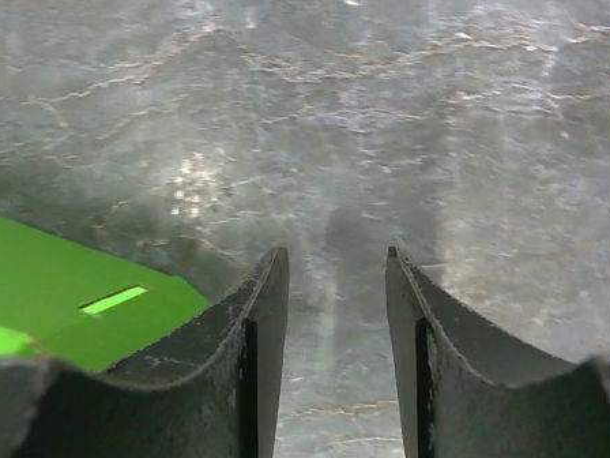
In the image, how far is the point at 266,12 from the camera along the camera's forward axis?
17.6 centimetres

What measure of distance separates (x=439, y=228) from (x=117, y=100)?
11.9 cm

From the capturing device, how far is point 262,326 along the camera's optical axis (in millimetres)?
107

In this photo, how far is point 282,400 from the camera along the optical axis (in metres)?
0.19

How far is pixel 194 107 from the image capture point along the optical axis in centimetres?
18.3

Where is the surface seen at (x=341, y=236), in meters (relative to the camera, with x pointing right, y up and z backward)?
(0.013, -0.002, -0.181)

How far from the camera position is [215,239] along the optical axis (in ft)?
0.61

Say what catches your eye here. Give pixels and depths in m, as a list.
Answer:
- paper box [34, 293]: 0.133 m

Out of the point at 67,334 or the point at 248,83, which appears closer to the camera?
the point at 67,334

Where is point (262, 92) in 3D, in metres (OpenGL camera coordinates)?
(-0.014, 0.046, -0.179)

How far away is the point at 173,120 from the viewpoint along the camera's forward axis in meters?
0.18

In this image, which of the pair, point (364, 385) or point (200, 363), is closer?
point (200, 363)

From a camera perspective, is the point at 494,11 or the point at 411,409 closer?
the point at 411,409

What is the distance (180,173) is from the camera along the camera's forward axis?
0.611 ft

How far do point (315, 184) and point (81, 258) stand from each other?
7.9 centimetres

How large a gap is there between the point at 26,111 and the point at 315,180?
105 millimetres

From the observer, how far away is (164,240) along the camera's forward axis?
0.623 ft

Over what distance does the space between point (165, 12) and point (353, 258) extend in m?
0.10
